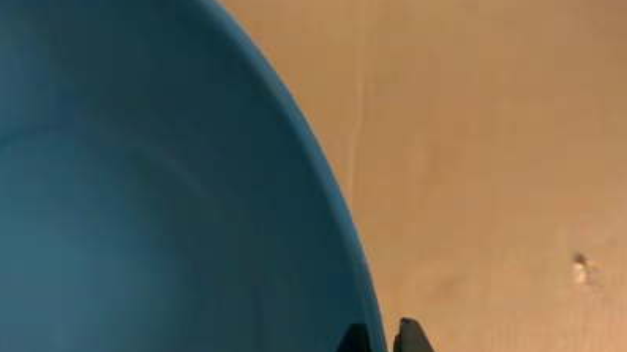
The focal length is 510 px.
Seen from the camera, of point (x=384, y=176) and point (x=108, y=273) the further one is point (x=384, y=176).
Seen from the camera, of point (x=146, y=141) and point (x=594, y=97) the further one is point (x=594, y=97).
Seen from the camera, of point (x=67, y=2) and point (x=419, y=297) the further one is point (x=419, y=297).
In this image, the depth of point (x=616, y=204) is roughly 36.4 centimetres.
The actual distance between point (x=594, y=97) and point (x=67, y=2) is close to 36.7 centimetres.
